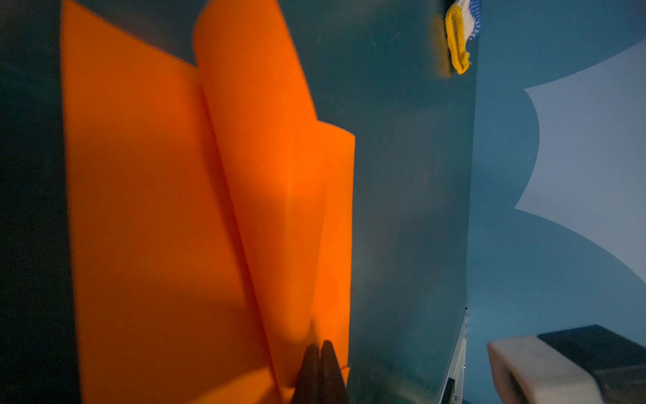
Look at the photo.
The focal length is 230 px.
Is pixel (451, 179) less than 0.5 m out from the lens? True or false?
True

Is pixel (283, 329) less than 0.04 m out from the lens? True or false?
False

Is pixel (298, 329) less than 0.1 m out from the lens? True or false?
True

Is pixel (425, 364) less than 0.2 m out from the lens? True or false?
False

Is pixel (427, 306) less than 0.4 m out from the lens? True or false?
True

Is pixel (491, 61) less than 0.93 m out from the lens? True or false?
True

